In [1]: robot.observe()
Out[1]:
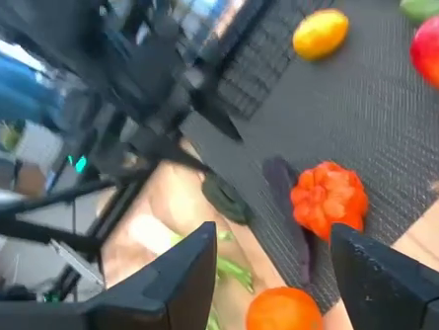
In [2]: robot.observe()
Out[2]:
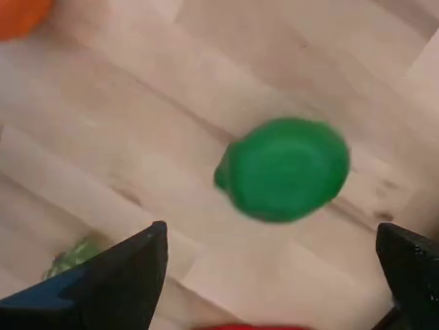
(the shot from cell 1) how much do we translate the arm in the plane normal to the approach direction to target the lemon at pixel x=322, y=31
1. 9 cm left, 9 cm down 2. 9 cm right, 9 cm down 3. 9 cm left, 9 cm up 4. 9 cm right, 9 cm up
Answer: 4
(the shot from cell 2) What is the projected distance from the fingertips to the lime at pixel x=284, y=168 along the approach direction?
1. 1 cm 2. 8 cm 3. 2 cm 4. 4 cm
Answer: 2
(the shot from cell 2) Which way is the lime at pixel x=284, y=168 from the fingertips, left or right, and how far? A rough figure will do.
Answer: 1 cm right
